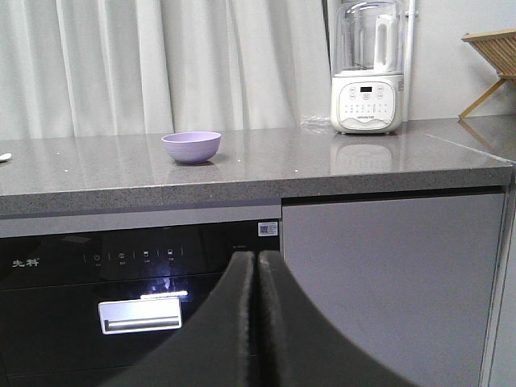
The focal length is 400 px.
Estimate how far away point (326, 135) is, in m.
1.17
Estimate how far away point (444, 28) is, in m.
1.31
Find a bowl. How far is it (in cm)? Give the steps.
Location: (189, 147)
Endpoints: (164, 147), (218, 147)
Span in the image = 218 − 164 = 54 px
Actual span ≈ 11.4 cm
Distance from the camera = focal length × actual span ÷ span in the image = 400 × 11.4 ÷ 54 = 84.4 cm
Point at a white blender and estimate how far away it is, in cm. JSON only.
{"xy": [368, 52], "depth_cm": 116.3}
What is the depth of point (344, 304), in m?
0.86
